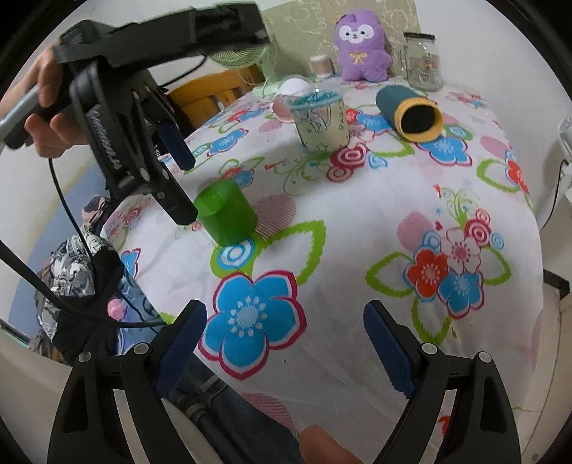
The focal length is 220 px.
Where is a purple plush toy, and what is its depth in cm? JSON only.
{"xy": [362, 63], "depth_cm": 37.4}
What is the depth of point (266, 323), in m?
0.156
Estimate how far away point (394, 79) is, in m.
0.393
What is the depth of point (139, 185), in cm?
8.5
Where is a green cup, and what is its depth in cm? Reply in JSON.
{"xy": [227, 215], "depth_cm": 18.8}
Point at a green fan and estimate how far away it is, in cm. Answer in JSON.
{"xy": [231, 60], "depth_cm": 43.0}
